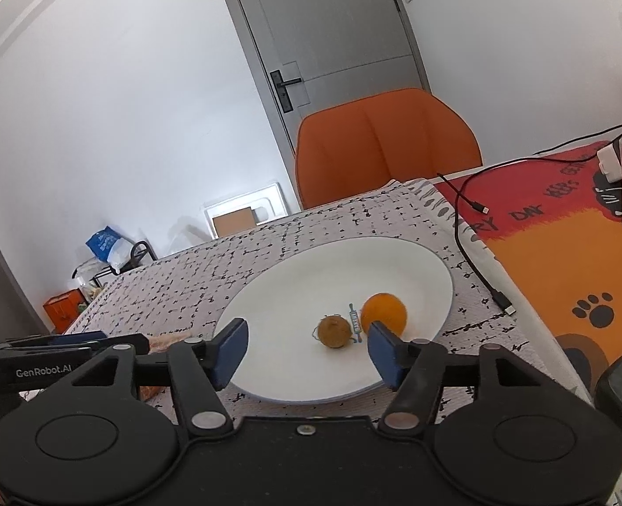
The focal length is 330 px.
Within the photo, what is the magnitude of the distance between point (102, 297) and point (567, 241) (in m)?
0.75

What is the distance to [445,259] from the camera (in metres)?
0.32

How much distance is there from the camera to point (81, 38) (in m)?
1.31

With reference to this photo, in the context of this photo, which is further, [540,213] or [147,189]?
[147,189]

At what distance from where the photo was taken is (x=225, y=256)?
0.51 metres

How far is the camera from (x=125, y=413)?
0.172ft

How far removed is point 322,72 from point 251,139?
524 mm

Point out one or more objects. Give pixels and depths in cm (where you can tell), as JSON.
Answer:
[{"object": "small brown fruit", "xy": [334, 330], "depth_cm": 25.0}, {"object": "white plate", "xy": [318, 274], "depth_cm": 33.9}, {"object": "black cable", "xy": [503, 301]}]

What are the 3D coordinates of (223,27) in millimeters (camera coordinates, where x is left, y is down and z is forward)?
(460, -1183, 1387)

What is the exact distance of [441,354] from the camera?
85 mm

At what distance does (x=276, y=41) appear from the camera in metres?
1.42

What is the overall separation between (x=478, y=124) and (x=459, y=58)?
29.3cm

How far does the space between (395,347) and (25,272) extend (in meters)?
3.13

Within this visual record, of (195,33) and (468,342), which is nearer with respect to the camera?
(468,342)

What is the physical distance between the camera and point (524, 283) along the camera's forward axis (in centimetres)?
25.4

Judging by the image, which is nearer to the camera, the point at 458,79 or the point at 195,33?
the point at 458,79

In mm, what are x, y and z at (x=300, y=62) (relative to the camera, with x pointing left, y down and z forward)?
(49, -972, 1480)

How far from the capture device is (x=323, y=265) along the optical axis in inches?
13.47
